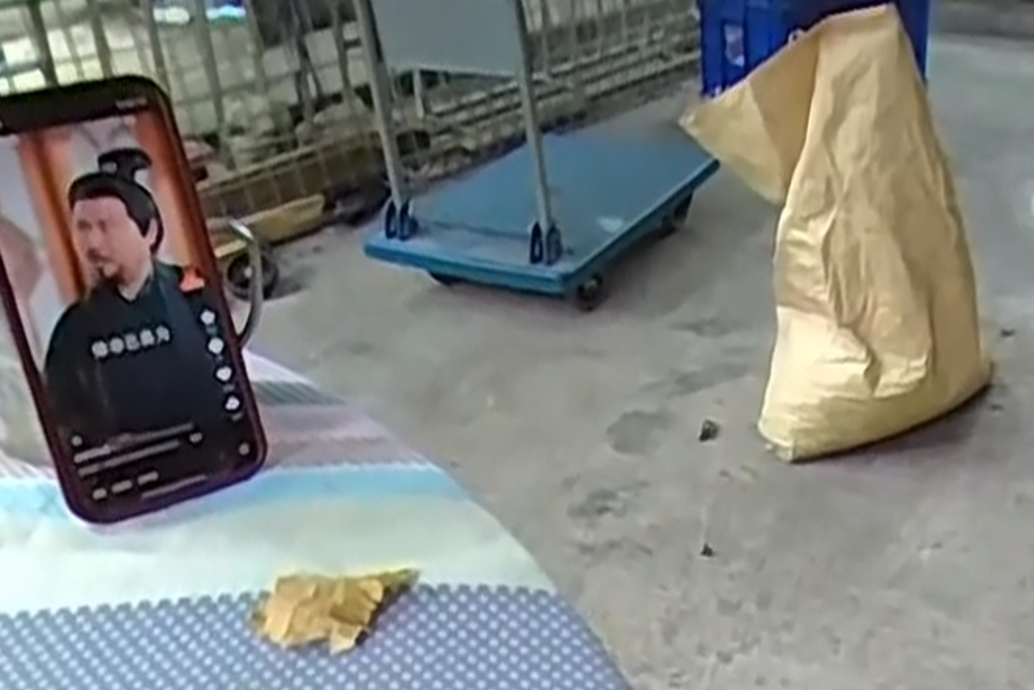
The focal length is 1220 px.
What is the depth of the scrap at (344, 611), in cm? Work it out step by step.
Opposite edges: (262, 595), (408, 588)
True size ~ 4.8 cm
Size in pixels = sqrt((408 - 262)**2 + (595 - 588)**2) = 146 px
Distance from the camera = focal length * true size / size in pixels = 1220 * 4.8 / 146 = 40.1 cm
